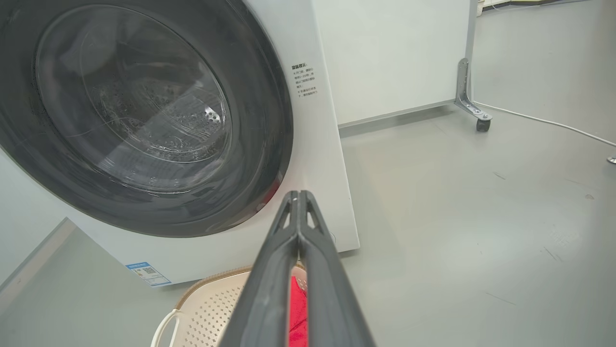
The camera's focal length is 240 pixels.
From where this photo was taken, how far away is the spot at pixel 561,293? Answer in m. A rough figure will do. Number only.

0.45

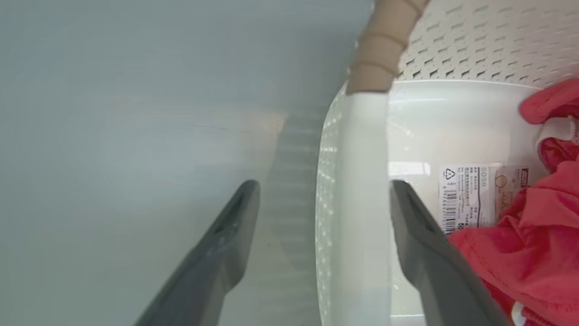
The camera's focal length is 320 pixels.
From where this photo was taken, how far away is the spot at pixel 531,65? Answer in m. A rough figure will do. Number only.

0.18

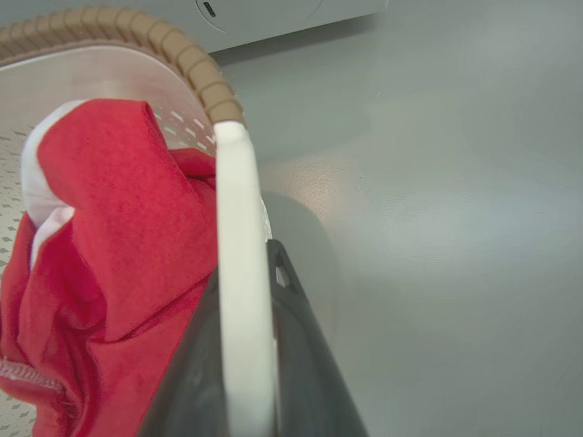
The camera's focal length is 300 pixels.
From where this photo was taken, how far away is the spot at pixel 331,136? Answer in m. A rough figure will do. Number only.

0.33

